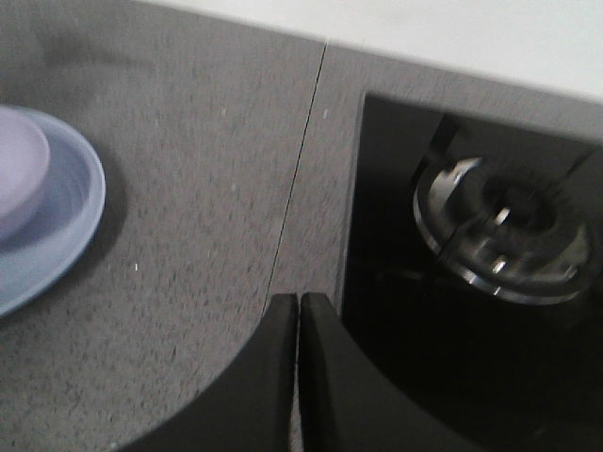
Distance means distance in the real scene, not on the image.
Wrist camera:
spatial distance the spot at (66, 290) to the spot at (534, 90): 611 millimetres.
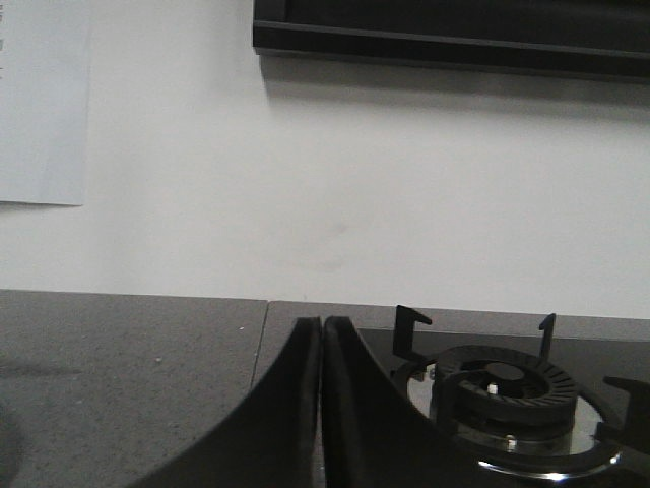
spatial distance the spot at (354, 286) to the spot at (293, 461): 629 millimetres.
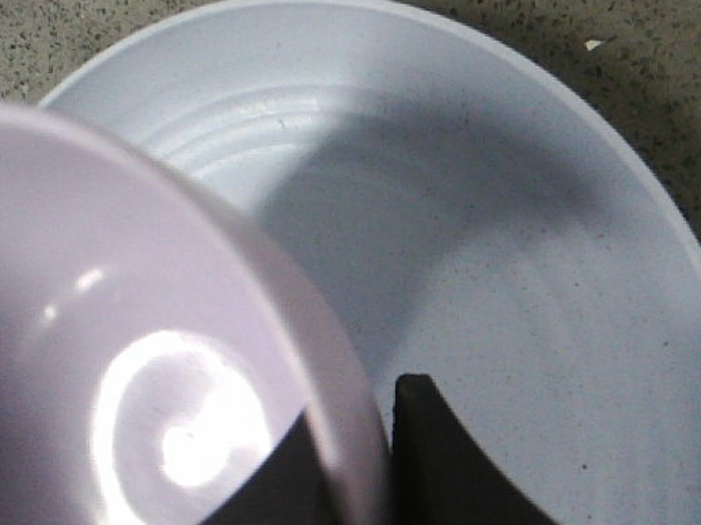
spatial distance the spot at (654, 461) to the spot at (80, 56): 210 millimetres.
